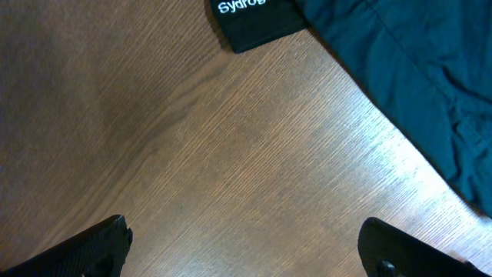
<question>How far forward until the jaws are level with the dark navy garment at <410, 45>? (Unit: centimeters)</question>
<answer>Approx. 15.6 cm</answer>
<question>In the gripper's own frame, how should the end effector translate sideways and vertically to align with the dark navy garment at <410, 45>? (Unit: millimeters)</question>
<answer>Right: 143 mm and up: 55 mm</answer>
